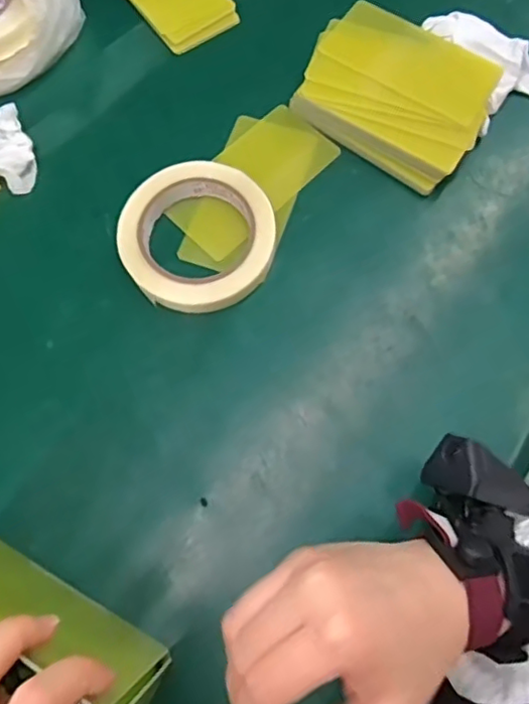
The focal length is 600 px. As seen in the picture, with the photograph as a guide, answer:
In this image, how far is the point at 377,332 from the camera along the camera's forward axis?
1.397 feet

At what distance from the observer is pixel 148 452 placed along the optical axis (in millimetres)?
406

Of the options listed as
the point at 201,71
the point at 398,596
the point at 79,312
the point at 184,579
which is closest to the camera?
the point at 398,596

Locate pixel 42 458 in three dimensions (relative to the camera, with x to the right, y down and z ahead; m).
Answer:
(-0.142, 0.066, 0.412)

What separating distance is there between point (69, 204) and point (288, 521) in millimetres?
280

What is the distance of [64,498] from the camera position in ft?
1.326

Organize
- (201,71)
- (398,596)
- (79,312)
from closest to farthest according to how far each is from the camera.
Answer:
(398,596)
(79,312)
(201,71)

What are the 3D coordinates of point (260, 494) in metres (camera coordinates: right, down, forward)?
(-0.002, 0.087, 0.402)

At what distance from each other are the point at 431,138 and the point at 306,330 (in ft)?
0.580

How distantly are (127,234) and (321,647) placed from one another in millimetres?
287

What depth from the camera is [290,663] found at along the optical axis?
0.848 ft

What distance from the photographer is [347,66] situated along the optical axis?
45.1 cm

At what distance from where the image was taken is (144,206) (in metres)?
0.429

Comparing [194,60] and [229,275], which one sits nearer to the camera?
[229,275]

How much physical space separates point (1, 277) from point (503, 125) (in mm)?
409

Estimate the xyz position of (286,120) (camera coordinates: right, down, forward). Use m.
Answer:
(0.018, -0.189, 0.470)

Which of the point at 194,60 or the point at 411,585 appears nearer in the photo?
the point at 411,585

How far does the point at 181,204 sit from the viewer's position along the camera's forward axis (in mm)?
456

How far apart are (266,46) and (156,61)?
0.097m

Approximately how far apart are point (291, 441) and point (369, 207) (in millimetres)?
185

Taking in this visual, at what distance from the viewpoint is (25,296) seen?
0.442m

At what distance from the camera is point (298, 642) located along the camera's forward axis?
0.861 ft
